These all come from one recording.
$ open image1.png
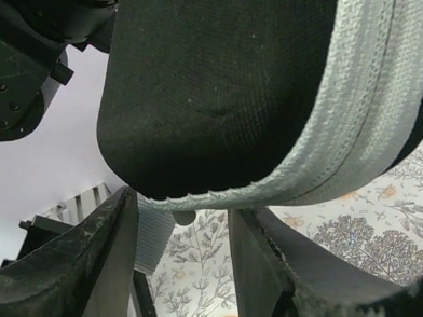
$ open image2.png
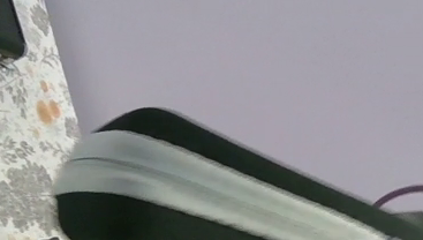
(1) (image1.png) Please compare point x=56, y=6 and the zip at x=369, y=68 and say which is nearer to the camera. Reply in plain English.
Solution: The zip at x=369, y=68 is closer.
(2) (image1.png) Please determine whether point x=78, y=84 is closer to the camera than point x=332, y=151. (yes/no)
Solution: no
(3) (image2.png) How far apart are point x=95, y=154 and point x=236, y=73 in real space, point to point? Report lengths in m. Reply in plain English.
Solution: Best guess: 0.713 meters.
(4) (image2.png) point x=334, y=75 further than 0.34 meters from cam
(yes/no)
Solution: yes
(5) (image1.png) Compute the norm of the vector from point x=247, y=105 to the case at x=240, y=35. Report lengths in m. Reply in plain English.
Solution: The distance is about 0.014 meters.
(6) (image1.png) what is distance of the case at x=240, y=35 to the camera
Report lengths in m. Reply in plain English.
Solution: That's 0.084 meters.
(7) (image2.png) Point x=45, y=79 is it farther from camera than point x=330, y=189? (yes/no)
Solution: yes
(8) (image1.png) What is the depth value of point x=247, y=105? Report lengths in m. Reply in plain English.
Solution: Somewhere near 0.080 meters.
